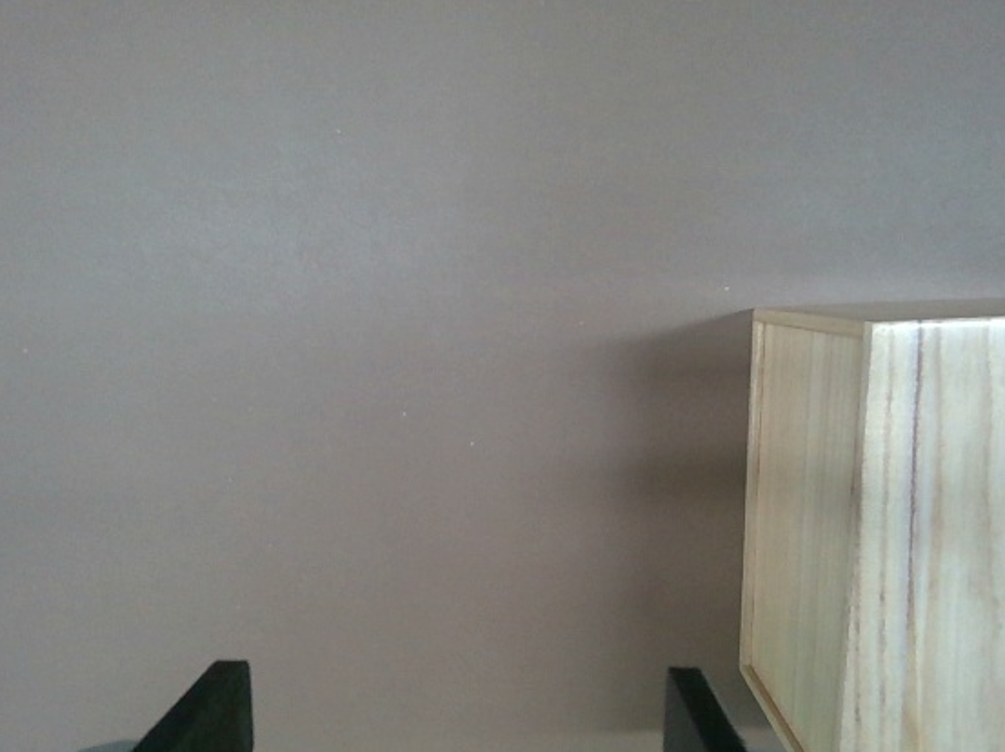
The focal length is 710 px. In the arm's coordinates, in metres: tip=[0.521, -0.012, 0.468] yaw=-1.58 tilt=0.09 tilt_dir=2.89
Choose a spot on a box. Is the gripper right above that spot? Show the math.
Box: at (916, 616)
Going straight down, the gripper lands at: (503, 417)
Error right in the image ~ 0.263 m
Error up in the image ~ -0.103 m
Image right, in the arm's axes = (cos(yaw), sin(yaw)) = (cos(-1.58), sin(-1.58)) = (-0.009, -1.000)
Image up, in the arm's axes = (-sin(yaw), cos(yaw)) = (1.000, -0.009)
Move = error right * image right + error up * image up = 0.263 * (-0.009, -1.000) + (-0.103) * (1.000, -0.009) = (-0.105, -0.262) m
New position = tip + move = (0.521, -0.012) + (-0.105, -0.262) = (0.416, -0.274) m
Distance to move = sqrt((-0.105)**2 + (-0.262)**2) = 0.282 m
Lined up (within 0.02 m)? 0.282 >= 0.02, so no
